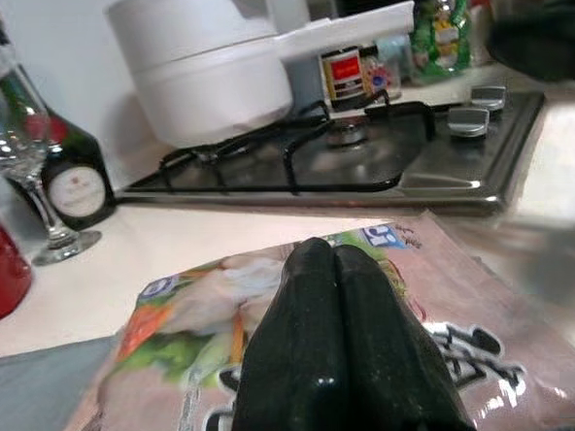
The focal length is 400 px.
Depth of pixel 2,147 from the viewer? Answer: Approximately 37.3 cm.
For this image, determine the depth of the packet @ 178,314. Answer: The camera is 18.0 cm from the packet @ 178,314.
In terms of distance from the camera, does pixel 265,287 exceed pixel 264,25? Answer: No.
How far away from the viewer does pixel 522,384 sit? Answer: It's 11.4 cm away.
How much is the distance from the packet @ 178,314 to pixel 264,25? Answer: Just about 39.5 cm.
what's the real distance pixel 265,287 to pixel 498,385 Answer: Roughly 10.2 cm.
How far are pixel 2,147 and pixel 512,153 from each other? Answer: About 45.0 cm.
